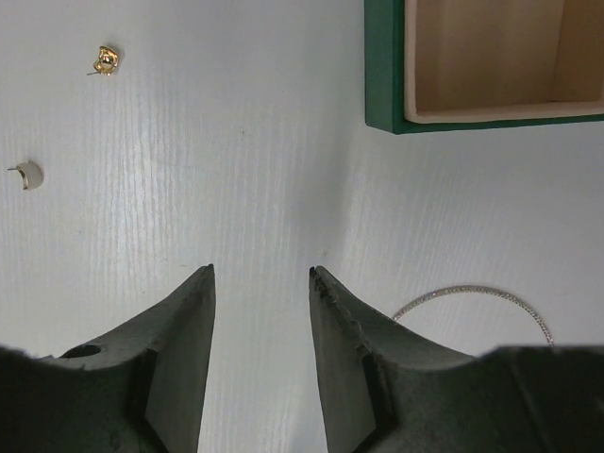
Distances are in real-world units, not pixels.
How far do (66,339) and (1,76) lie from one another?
0.148 m

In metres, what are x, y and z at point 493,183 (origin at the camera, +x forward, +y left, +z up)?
(0.210, -0.094, 0.021)

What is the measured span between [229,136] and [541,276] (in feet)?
0.583

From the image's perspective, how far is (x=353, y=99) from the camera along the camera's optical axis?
7.72 inches

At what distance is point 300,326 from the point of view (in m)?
0.231

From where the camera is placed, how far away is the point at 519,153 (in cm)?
20.6

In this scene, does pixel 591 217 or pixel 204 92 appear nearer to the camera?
pixel 204 92

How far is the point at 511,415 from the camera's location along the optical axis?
34mm

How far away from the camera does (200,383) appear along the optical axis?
110 millimetres

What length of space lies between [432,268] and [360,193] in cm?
5.7

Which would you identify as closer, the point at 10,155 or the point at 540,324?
the point at 10,155

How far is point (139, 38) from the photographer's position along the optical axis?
18.4 cm

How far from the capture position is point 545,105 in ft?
0.562

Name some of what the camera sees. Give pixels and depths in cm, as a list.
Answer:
- gold stud (106, 60): 18.5 cm
- open green box (384, 75): 15.1 cm

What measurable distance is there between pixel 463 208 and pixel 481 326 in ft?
0.228

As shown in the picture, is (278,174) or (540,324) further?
(540,324)

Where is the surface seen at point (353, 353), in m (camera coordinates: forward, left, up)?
(0.075, -0.009, -0.023)

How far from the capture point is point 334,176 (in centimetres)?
20.7
